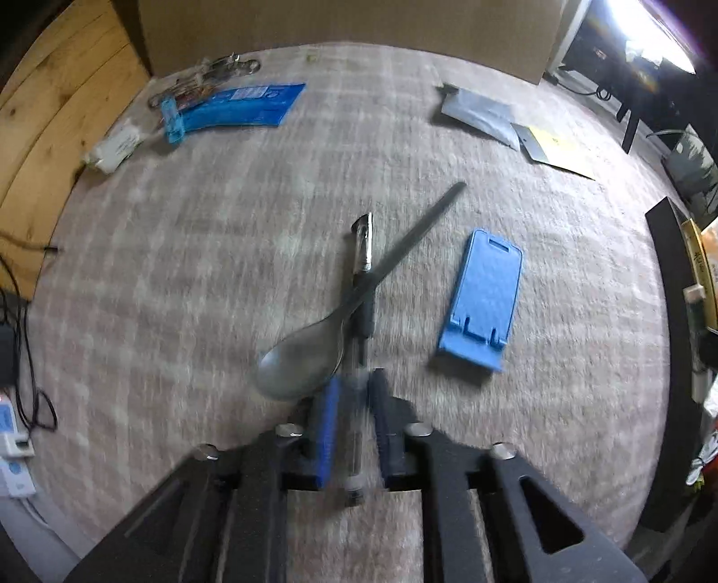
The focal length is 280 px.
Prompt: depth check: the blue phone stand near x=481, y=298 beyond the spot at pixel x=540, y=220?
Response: No

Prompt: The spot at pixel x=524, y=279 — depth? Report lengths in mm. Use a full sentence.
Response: The z-distance from the camera to the spot at pixel x=524, y=279 is 139 mm.

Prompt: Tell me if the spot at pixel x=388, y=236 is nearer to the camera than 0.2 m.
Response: Yes

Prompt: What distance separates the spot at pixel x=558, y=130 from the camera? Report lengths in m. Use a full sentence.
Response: The estimated depth of the spot at pixel x=558, y=130 from the camera is 0.187 m.

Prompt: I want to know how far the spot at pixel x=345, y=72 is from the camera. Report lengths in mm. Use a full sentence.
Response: The spot at pixel x=345, y=72 appears at a camera distance of 194 mm.

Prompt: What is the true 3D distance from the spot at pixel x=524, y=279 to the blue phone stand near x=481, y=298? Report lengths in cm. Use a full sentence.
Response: The distance separating the spot at pixel x=524, y=279 and the blue phone stand near x=481, y=298 is roughly 3.7 cm.

